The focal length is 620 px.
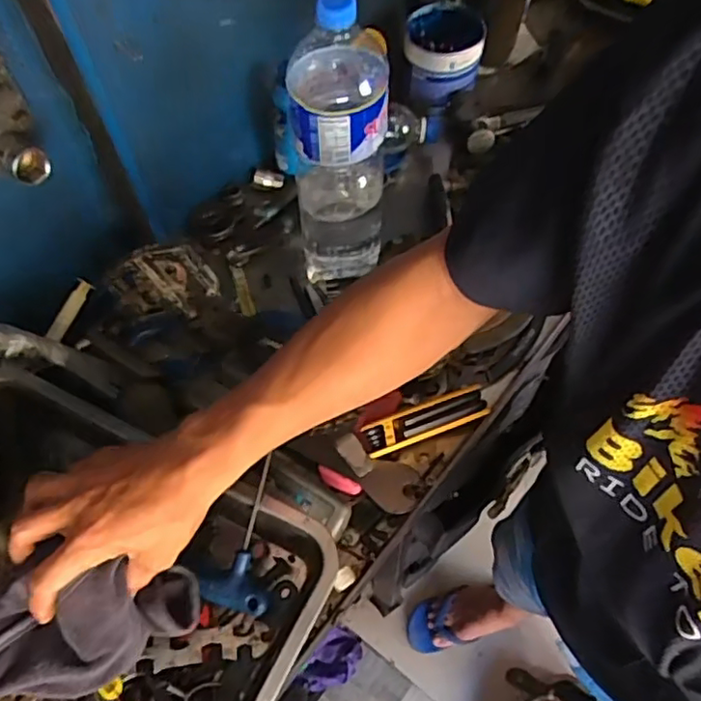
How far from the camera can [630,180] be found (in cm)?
25.9

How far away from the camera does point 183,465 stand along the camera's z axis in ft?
1.334

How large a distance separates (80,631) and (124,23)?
49.6 centimetres

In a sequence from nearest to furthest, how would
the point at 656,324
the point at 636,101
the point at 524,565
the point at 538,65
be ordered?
the point at 636,101 → the point at 656,324 → the point at 524,565 → the point at 538,65

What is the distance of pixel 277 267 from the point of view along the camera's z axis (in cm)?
74.4

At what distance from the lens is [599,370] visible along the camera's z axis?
0.338 metres

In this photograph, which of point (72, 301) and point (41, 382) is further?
point (72, 301)

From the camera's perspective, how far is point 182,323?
68.8 cm

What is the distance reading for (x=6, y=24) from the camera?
469 mm

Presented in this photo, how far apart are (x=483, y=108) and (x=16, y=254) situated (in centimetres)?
57.5

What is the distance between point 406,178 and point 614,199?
611 mm

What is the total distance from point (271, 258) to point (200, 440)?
37.3 centimetres

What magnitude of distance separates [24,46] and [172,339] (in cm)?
30.8

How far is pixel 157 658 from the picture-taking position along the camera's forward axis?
462 mm

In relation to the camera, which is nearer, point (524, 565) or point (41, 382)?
point (41, 382)

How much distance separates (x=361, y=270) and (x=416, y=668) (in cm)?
91.9

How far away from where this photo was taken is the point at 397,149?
81.6 centimetres

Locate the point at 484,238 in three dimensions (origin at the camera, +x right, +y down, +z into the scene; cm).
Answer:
(7.7, -6.4, 37.2)

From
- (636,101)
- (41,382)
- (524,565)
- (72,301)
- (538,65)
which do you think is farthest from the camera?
(538,65)

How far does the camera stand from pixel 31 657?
0.405 metres

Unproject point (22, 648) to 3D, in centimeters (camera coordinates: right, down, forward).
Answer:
(-23.2, 21.1, 40.7)

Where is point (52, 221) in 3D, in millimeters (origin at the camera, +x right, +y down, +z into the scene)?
(-286, -121, 580)

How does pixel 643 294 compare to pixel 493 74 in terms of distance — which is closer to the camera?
pixel 643 294
